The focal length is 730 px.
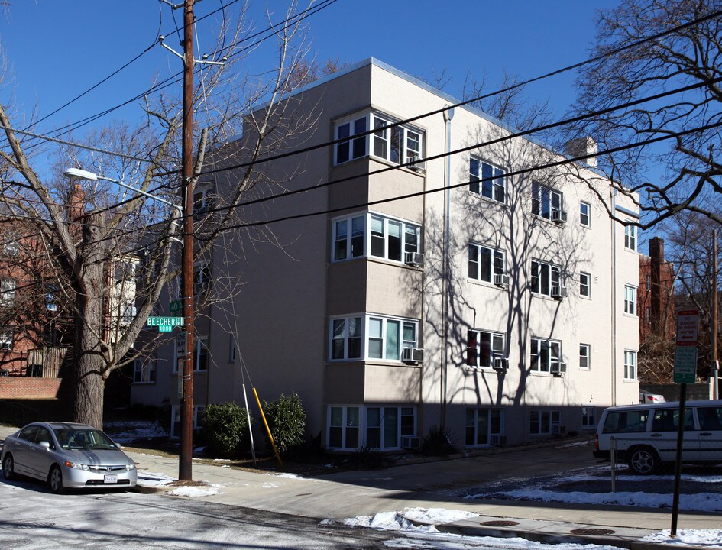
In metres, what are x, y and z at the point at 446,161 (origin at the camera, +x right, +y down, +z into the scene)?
(3.00, -3.98, 25.61)

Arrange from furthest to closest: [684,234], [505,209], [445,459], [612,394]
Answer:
[684,234] → [612,394] → [505,209] → [445,459]

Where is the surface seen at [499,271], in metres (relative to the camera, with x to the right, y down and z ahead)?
(5.29, -0.13, 27.91)

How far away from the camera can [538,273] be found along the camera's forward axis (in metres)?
29.9

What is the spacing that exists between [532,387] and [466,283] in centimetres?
575

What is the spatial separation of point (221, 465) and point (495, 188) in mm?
14515

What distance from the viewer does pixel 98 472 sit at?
1529 centimetres

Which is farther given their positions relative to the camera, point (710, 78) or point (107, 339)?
point (107, 339)

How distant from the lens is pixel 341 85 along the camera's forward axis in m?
24.1

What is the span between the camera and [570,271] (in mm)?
31719

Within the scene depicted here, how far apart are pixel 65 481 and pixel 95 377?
212 inches

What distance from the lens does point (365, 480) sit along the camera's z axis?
59.9 feet

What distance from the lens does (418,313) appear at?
2395cm

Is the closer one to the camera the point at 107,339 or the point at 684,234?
the point at 107,339

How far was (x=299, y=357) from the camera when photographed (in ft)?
79.1

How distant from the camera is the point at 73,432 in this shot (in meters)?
16.5

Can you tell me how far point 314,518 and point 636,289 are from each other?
91.9 feet

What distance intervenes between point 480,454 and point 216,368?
10.5 metres

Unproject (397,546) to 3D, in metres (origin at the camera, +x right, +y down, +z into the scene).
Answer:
(0.52, 3.83, 10.28)

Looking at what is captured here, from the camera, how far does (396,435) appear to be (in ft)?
75.6

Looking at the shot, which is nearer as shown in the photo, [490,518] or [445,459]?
[490,518]

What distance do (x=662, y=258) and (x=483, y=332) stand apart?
32346mm

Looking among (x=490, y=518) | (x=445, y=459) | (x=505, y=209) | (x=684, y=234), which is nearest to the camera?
(x=490, y=518)
